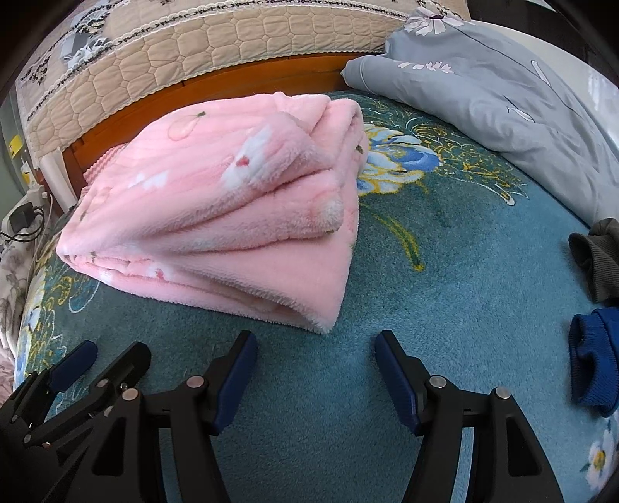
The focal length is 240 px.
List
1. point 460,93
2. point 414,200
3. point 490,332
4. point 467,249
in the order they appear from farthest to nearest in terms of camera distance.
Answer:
point 460,93 > point 414,200 > point 467,249 > point 490,332

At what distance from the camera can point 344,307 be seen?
0.426 ft

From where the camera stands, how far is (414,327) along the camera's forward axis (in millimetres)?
117

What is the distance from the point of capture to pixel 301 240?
10.1cm

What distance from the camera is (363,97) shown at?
0.40m

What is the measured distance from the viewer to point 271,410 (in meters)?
0.10

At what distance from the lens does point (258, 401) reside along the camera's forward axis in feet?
0.33

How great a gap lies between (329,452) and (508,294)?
0.14 metres

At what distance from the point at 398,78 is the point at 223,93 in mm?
352

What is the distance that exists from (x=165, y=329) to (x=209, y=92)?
1.438 ft

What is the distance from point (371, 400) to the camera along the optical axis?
97 mm

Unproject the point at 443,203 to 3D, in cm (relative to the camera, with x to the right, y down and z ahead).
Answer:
(11.2, -5.9, 17.9)

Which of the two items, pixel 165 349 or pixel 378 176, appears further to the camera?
pixel 378 176

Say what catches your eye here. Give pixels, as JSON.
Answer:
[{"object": "dark grey garment", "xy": [596, 259]}, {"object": "blue knit garment", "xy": [592, 364]}, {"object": "grey floral quilt", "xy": [484, 97]}]

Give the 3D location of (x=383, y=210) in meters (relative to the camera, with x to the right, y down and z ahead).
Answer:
(0.055, -0.048, 0.178)

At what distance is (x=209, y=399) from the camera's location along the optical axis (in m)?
0.07

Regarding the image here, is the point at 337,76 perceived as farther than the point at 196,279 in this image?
Yes

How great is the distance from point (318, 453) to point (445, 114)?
489 mm
